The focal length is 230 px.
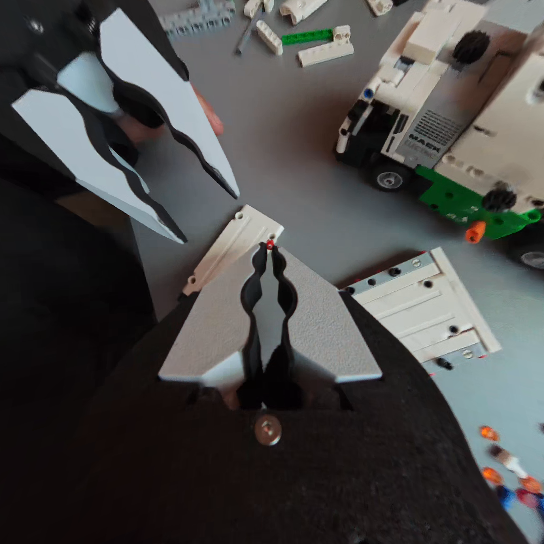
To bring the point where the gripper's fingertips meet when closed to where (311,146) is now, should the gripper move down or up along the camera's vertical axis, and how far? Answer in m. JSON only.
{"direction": "up", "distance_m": 0.095}

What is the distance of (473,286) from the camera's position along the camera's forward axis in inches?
6.55

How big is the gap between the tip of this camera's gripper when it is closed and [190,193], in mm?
105

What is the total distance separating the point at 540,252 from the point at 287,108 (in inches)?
8.60

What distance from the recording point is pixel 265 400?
0.551 feet

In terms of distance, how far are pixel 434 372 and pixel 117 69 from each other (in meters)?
0.25

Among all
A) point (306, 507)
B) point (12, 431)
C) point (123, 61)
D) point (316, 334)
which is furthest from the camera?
point (12, 431)

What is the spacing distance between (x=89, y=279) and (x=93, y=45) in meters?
0.23

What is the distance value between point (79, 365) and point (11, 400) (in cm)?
5.8

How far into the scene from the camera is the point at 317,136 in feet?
0.66

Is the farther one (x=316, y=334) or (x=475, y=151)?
(x=475, y=151)

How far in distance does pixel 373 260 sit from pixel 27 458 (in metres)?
0.30

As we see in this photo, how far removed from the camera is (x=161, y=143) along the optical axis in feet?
0.71

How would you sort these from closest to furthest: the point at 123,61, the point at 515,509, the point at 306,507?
the point at 306,507 < the point at 123,61 < the point at 515,509

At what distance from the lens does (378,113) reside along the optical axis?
14.7 centimetres

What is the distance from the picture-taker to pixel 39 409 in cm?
17.9

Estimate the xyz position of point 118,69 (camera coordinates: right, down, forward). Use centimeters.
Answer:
(-7.8, -10.3, 11.6)

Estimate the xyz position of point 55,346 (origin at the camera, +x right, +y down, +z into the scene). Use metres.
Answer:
(-0.198, 0.068, 0.209)

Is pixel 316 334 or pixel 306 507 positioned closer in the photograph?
pixel 306 507

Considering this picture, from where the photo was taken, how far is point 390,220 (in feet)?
0.59

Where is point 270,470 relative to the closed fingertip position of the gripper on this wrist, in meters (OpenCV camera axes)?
(0.001, 0.053, -0.109)

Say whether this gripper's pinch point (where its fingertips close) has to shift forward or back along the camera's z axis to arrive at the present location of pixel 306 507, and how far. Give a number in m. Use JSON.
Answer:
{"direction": "back", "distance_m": 0.113}

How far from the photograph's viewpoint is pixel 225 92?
0.722 ft

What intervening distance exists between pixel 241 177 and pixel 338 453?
7.91 inches

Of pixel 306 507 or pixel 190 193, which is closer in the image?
pixel 306 507

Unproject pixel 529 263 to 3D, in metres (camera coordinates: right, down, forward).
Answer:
(0.177, -0.006, 0.156)

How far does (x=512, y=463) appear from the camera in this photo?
0.14 metres
